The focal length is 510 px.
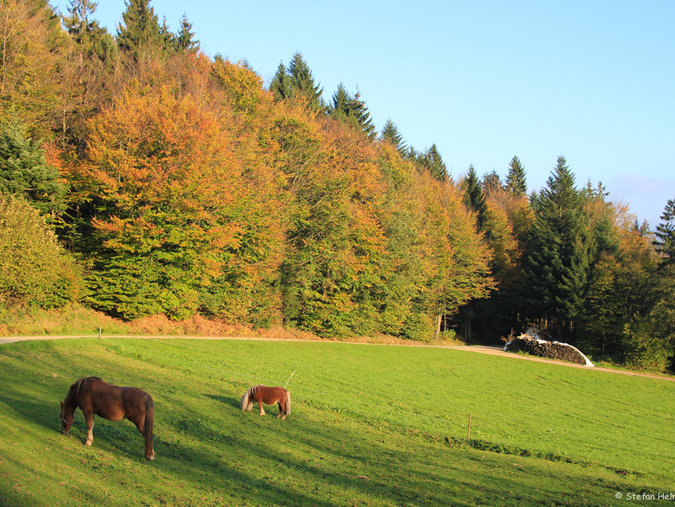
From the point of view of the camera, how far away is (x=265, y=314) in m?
44.4

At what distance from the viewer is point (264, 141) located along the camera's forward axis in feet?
156

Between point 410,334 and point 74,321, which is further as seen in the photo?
point 410,334

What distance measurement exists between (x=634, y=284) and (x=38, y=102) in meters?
57.6

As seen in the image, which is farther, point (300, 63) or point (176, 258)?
point (300, 63)

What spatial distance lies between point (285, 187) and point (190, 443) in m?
39.4

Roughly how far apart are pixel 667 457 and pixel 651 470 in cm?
270

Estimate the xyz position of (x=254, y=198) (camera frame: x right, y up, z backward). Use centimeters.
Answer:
(-683, 457, -4204)

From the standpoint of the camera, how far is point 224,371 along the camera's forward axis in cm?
2290

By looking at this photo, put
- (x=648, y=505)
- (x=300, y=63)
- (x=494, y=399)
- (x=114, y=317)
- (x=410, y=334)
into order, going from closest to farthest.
(x=648, y=505) → (x=494, y=399) → (x=114, y=317) → (x=410, y=334) → (x=300, y=63)

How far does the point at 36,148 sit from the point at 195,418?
25.8m

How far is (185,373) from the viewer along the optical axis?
67.7 feet

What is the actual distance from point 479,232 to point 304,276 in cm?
3868

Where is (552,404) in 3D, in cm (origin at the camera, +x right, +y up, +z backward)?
(1099, -773, -2637)

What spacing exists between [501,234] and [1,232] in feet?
212

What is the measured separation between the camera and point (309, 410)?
17501 mm

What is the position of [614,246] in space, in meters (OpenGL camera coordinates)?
(32.81, 0.81, -61.17)

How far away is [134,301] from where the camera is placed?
33.7 metres

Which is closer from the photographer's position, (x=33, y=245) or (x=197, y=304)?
(x=33, y=245)

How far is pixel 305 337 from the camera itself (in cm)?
4705

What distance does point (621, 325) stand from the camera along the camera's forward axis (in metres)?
53.5

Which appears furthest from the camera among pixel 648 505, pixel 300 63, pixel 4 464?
pixel 300 63

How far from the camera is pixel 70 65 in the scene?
135ft
